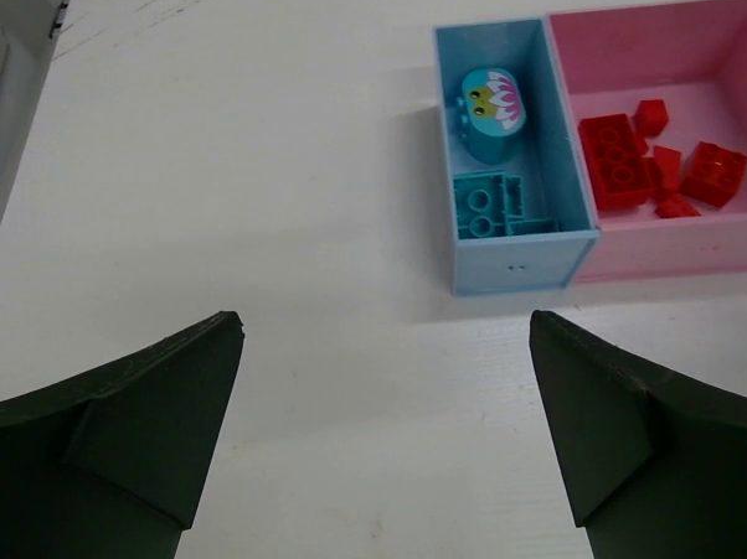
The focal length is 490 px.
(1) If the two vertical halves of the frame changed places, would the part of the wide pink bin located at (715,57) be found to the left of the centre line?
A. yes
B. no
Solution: A
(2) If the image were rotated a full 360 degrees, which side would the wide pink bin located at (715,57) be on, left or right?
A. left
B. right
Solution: B
